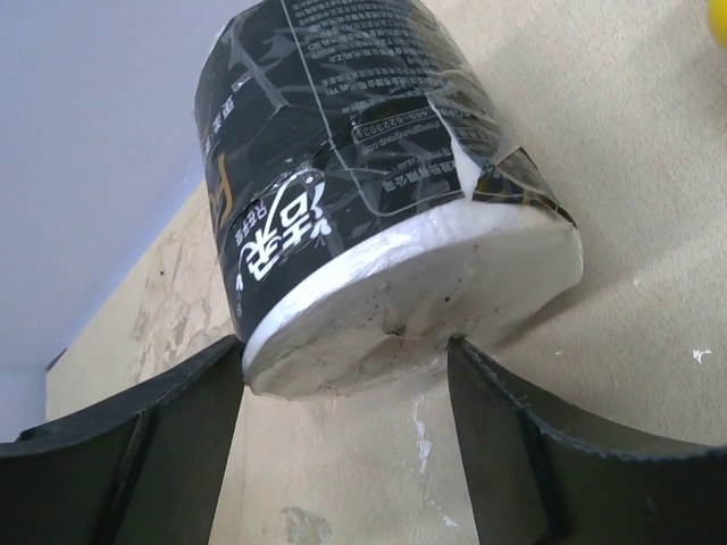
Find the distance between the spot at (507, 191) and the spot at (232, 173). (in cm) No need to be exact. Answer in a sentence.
The actual distance between the spot at (507, 191) and the spot at (232, 173) is close to 7 centimetres.
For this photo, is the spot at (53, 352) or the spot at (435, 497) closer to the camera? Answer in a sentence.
Measured from the camera, the closer of the spot at (53, 352) and the spot at (435, 497) is the spot at (435, 497).
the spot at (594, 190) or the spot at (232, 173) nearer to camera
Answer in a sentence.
In the comparison between the spot at (594, 190) and the spot at (232, 173), the closer to the camera is the spot at (232, 173).
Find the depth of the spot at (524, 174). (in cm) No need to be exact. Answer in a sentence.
The spot at (524, 174) has a depth from the camera of 11 centimetres.
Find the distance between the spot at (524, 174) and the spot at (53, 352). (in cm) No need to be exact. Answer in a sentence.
Measured point to point, the spot at (524, 174) and the spot at (53, 352) are 56 centimetres apart.
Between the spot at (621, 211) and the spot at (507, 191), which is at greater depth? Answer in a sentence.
Measured from the camera, the farther of the spot at (621, 211) and the spot at (507, 191) is the spot at (621, 211).
